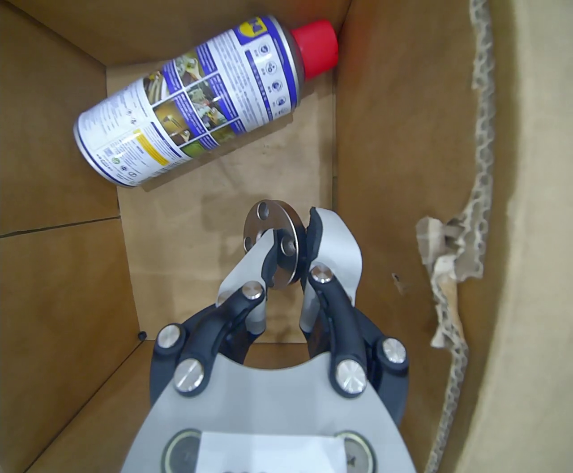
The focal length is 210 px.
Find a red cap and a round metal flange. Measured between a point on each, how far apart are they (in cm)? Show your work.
Red cap: pixel (316, 45), depth ≈ 14.3 cm
Round metal flange: pixel (273, 223), depth ≈ 13.1 cm
Difference in the image plane ≈ 13.1 cm
Depth difference = 14.3 - 13.1 = 1.2 cm
Straight-line distance = √(difference in the image plane² + depth difference²) = √(13.1² + 1.2²) = 13.2 cm
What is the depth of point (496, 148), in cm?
5.2
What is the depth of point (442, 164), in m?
0.067
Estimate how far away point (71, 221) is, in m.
0.164
